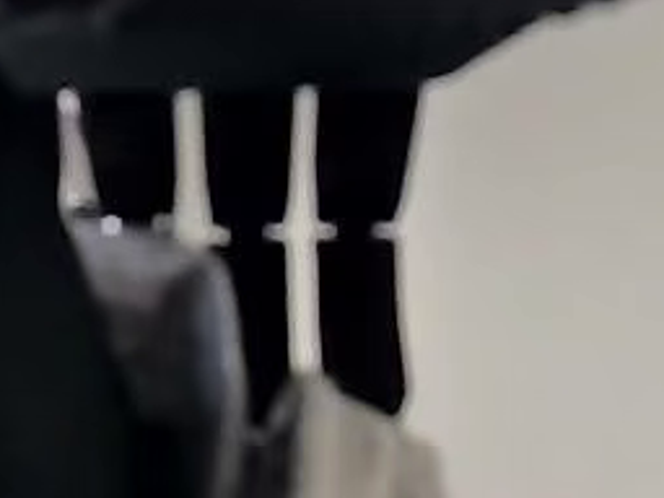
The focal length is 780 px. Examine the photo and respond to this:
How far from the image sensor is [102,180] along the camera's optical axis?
117mm

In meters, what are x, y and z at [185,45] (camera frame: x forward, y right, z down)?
(0.070, -0.013, -0.018)

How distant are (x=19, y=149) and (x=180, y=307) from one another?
0.04 metres

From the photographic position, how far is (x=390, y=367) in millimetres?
118

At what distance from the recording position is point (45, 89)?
0.225ft

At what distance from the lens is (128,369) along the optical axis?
9.0cm

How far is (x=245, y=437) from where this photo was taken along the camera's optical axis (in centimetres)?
9.6

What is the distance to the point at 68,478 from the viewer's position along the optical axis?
0.246ft

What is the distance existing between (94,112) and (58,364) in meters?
0.05

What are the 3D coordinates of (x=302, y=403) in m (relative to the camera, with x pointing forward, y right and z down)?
(0.097, -0.004, 0.019)

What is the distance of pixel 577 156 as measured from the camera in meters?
0.52

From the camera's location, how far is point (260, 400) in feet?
0.36

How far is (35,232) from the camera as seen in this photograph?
0.07 meters

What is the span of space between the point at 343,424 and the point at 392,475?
0.039 feet

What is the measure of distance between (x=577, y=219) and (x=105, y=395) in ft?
1.54

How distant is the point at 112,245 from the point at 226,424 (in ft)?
0.09

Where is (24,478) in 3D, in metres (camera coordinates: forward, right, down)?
(0.070, -0.029, 0.022)
